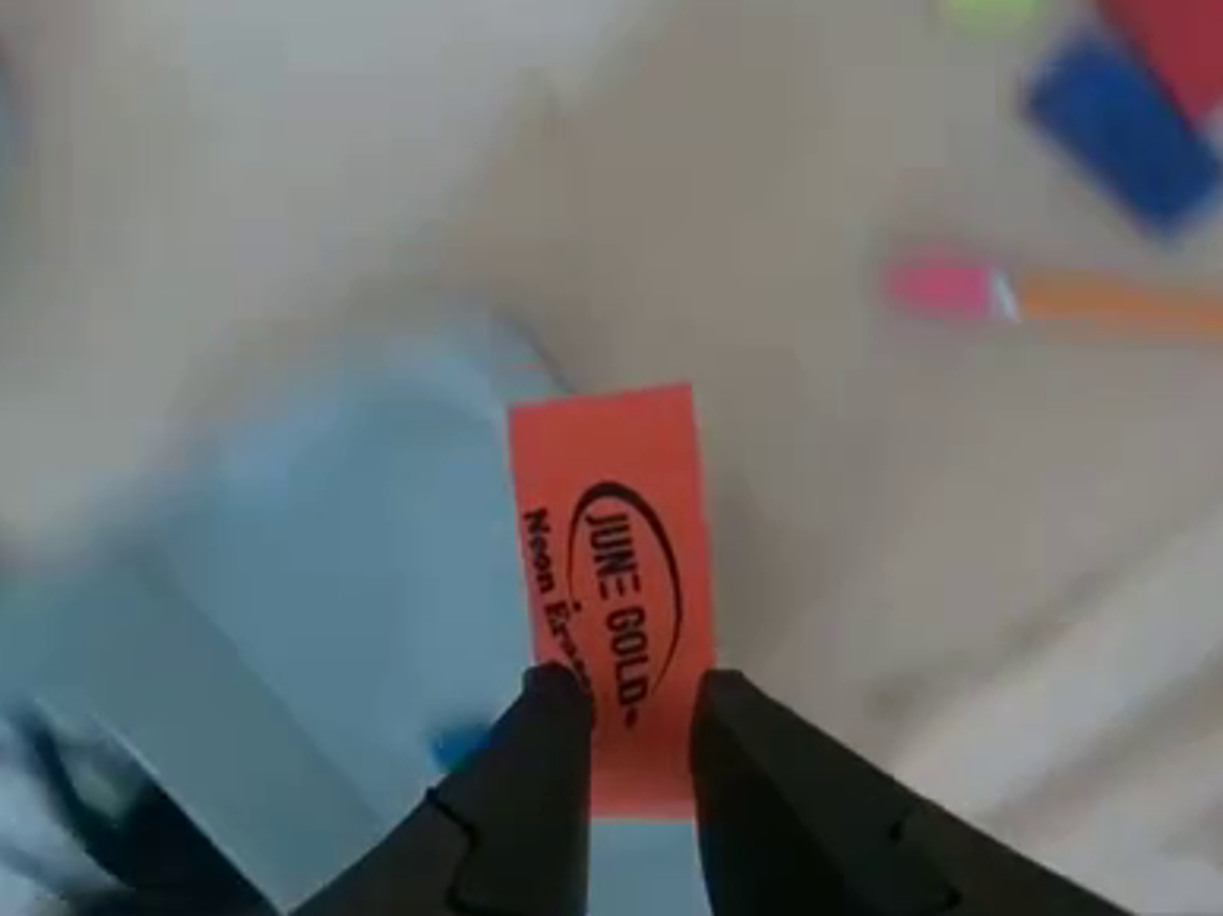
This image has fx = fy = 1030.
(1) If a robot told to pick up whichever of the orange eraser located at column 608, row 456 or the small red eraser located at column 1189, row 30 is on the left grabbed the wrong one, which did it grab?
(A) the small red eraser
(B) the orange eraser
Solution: A
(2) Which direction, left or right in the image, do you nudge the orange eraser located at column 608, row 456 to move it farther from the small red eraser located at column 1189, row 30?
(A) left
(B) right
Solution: A
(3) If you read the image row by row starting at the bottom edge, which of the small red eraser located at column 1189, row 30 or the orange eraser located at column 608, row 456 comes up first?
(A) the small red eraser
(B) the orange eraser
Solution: B
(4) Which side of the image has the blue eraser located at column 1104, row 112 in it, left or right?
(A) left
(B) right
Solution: B
